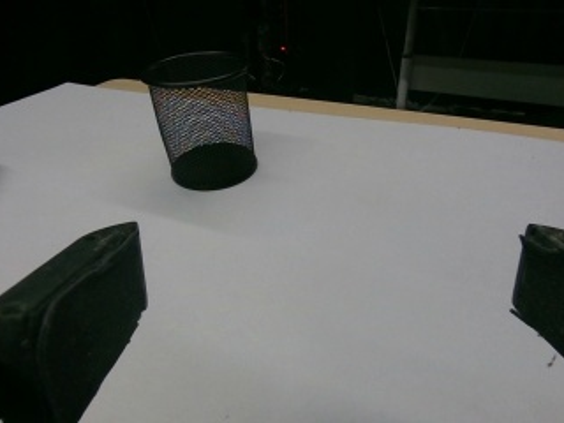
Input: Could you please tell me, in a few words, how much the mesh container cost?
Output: Sorry, the photo can't tell.
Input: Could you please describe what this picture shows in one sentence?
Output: A black mesh container stands on a white tabletop against a dark background, with two dark gripper fingers visible at the left and right edges.
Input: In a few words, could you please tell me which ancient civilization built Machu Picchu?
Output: The Inca civilization
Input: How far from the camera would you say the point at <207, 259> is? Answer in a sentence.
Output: It's 27.2 cm away.
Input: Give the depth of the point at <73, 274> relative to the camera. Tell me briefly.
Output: Depth: 6.5 cm.
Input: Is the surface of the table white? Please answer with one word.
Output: Yes
